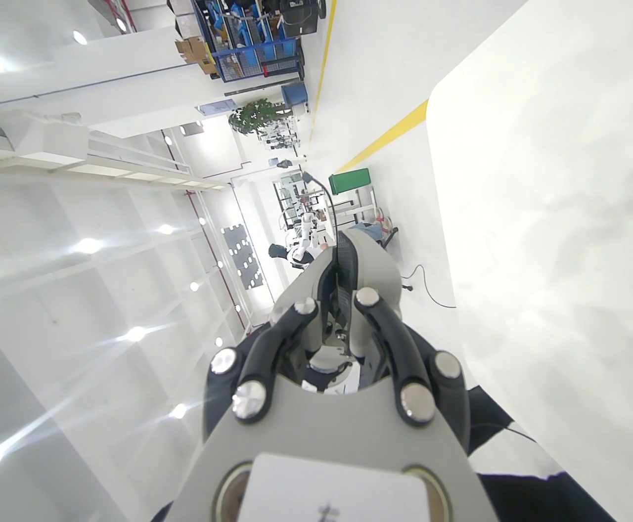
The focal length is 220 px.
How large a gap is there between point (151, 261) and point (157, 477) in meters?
3.865

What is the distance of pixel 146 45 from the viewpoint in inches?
142.90

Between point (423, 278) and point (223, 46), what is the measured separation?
15.354 feet

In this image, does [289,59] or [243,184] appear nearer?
[289,59]

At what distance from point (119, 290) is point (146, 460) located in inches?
112.30

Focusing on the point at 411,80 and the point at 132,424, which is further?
the point at 132,424

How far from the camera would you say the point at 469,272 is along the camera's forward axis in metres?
0.397

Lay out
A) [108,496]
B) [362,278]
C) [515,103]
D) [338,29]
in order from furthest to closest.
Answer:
[108,496] → [338,29] → [515,103] → [362,278]

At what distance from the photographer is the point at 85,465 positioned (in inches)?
112.76

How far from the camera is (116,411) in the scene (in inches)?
134.34

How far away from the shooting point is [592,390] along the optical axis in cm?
24.6

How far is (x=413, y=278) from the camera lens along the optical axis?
7.509 ft

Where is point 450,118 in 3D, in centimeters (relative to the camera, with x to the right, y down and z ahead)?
(18.1, -19.7, 34.6)

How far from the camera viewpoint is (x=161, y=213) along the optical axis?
562.3 cm

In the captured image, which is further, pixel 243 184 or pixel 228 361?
pixel 243 184

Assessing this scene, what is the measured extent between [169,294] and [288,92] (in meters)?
5.114

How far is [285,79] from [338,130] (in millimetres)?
2030

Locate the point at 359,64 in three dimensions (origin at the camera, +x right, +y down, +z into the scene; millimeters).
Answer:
(230, -1705, 2083)

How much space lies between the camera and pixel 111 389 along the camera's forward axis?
136.05 inches

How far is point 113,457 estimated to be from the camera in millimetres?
3156

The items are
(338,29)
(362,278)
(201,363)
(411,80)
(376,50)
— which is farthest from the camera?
(201,363)

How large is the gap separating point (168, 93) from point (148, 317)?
423.1cm

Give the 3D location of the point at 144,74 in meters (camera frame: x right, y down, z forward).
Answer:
(-3.246, -2.882, 3.751)
